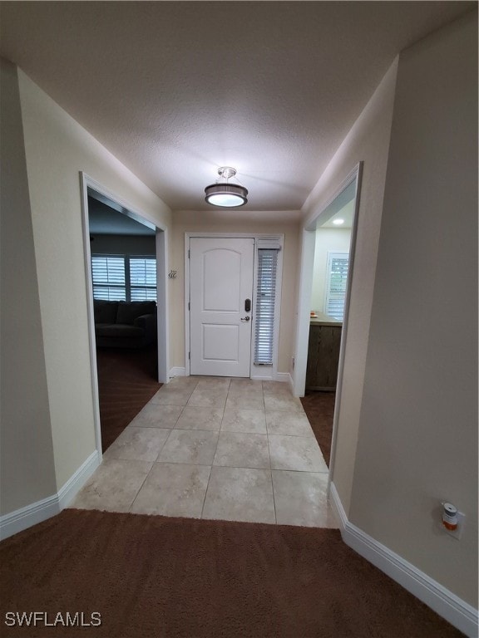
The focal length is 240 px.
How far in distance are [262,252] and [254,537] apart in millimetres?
2819

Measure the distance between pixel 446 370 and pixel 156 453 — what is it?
1.99m

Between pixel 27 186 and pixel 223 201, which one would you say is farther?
pixel 223 201

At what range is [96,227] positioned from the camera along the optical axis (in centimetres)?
470

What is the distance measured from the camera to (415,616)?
3.24 ft

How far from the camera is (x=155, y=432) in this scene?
7.22 feet

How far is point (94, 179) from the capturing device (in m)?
1.63

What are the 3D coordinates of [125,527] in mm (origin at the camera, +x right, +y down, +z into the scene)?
(-632, 1160, 1332)

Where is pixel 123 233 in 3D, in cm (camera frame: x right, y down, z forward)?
(-258, -191, 532)

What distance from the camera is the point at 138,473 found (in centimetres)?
173

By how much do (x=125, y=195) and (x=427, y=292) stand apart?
2246 mm

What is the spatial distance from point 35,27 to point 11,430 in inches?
68.1

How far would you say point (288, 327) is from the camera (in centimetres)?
330

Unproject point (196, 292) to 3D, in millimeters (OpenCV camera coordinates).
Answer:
(-589, -371, 3287)

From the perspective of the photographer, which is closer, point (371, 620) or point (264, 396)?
point (371, 620)

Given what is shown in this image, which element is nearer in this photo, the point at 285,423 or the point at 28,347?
the point at 28,347

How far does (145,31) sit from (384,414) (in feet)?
5.99

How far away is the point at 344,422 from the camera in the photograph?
139 cm

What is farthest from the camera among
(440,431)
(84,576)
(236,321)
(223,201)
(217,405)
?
(236,321)

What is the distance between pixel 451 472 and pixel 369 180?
4.29ft

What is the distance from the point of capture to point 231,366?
11.3 ft

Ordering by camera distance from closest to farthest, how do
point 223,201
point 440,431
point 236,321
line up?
1. point 440,431
2. point 223,201
3. point 236,321

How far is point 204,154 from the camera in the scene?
5.74 feet
